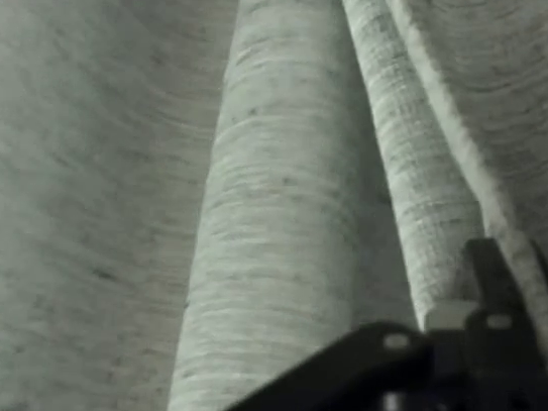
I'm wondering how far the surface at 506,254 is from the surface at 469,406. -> approx. 2.3 inches
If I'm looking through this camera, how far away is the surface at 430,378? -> approx. 4.7 inches
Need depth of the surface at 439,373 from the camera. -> approx. 4.7 inches
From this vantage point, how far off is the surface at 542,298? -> approx. 5.2 inches
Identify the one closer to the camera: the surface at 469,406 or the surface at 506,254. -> the surface at 469,406
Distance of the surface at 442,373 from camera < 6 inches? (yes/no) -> yes
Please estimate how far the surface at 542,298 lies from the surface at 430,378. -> approx. 1.1 inches
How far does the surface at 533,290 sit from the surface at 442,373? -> approx. 1.1 inches
